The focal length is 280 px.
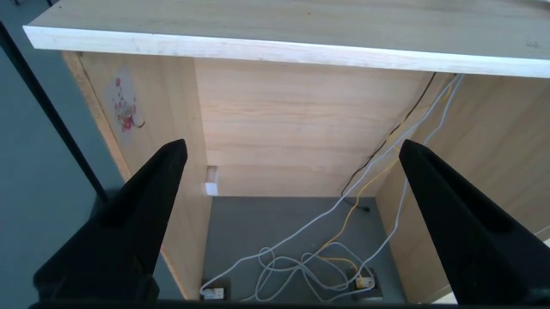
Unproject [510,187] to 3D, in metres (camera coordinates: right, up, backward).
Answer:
(0.564, -0.065, -0.697)

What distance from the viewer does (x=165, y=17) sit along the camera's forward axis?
0.216 meters

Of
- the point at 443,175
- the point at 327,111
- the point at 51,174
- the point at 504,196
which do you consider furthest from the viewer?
the point at 51,174

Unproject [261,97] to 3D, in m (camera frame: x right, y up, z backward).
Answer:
(-0.045, 0.195, -0.892)

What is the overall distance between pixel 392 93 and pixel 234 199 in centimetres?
76.1

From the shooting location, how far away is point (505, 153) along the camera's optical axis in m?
0.710

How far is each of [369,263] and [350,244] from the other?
0.324 ft

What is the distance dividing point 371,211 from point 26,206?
1.461 metres

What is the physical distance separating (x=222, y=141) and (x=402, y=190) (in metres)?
0.713

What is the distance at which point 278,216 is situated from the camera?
123.5cm

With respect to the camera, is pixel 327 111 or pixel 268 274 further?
pixel 268 274

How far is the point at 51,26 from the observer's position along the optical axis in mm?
187

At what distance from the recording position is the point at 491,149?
74.8 centimetres

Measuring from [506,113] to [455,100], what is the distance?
6.52 inches

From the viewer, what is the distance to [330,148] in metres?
1.080

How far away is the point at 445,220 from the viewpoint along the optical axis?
0.316ft

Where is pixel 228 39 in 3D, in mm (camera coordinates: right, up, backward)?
(-31, 79, -188)

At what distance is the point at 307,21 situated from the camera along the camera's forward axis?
246mm

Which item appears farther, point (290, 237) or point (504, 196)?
point (290, 237)

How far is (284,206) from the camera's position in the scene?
126.7cm

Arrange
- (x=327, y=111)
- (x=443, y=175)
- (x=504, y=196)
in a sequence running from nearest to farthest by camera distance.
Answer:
(x=443, y=175) → (x=504, y=196) → (x=327, y=111)

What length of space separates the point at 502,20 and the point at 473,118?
58.3 cm

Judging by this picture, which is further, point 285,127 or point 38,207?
point 38,207
